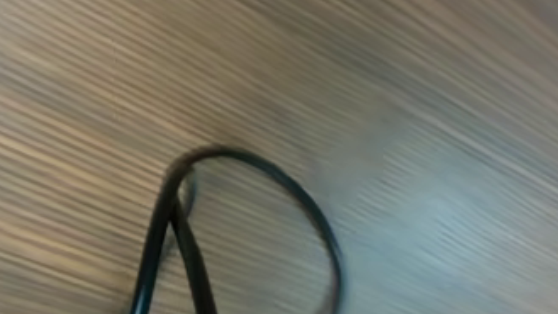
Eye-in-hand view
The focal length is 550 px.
In this picture, how far from the camera is the surface at 336,216? A rough figure will do.
Answer:
20cm
I'm wondering how far the surface at 268,277 is from the surface at 24,274. A rough figure will do.
Answer:
8cm
Which sits in front relative to the camera, the surface at 268,277 or the surface at 24,274?
Answer:
the surface at 24,274
